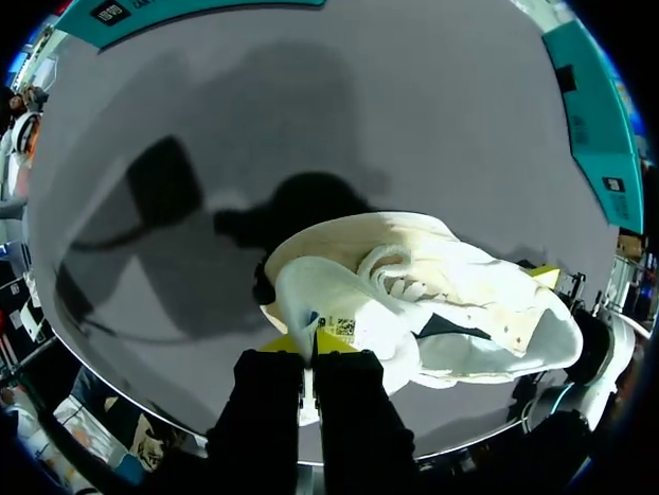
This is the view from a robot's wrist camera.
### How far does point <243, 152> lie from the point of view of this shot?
around 15.4 centimeters

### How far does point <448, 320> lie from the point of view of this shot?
around 17.5 centimeters

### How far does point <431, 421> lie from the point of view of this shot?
around 23.9 centimeters

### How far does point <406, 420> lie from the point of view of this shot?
around 23.1 centimeters

